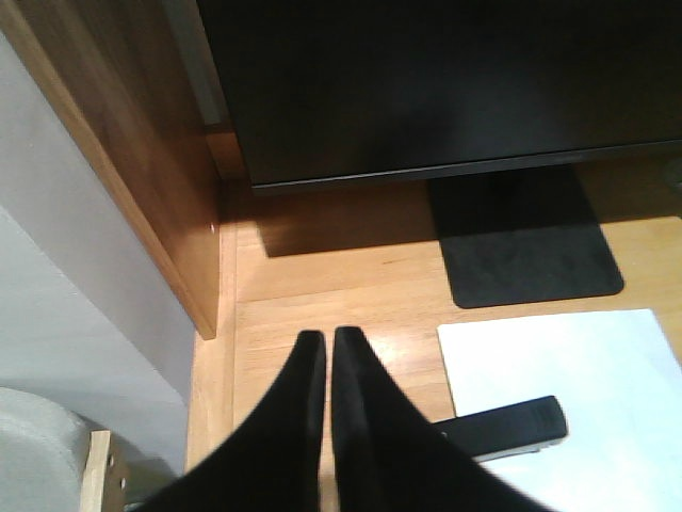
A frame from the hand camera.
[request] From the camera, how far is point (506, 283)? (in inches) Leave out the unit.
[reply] 21.8
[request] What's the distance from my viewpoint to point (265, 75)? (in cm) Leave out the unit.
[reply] 36.3
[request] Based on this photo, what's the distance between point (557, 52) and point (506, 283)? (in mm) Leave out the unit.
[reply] 259
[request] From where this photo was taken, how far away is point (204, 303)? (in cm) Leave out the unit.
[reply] 51.6
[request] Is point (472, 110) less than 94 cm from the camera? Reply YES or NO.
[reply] YES
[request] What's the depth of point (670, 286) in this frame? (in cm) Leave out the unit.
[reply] 54.3
